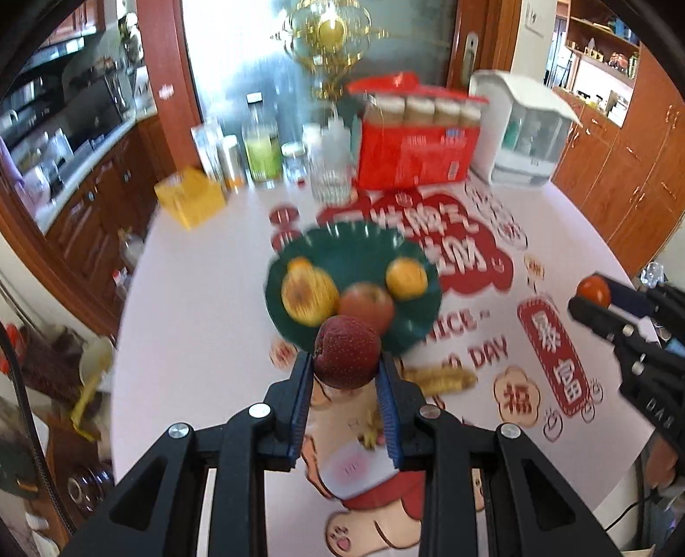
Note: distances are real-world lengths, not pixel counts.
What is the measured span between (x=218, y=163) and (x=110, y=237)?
110.7 centimetres

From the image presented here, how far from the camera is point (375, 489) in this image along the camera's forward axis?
0.227 meters

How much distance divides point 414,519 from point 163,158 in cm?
226.5

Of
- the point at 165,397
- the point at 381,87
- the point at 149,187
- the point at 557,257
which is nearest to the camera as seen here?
the point at 165,397

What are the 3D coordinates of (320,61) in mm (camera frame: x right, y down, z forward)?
(-46, -477, 451)

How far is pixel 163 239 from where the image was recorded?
0.455 meters

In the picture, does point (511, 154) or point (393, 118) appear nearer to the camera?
point (393, 118)

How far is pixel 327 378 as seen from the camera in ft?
0.362

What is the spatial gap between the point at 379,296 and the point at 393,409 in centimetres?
24.1

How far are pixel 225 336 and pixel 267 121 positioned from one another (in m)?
0.409

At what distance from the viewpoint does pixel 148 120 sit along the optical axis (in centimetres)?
129.9

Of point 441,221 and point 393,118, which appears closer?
point 393,118

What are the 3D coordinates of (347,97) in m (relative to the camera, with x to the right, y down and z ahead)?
(0.012, -0.424, 0.534)

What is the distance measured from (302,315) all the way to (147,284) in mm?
308

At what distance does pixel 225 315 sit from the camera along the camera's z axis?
35.7cm

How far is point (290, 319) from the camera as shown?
1.091ft

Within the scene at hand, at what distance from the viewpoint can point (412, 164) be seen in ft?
1.615

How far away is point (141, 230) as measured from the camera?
55.05 inches

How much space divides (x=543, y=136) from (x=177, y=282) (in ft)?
2.832

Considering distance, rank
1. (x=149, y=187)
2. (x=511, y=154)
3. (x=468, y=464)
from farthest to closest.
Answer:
(x=149, y=187)
(x=511, y=154)
(x=468, y=464)

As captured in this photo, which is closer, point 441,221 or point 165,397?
point 165,397

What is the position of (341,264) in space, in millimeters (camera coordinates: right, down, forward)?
(-2, -21, 406)

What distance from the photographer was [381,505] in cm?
21.4
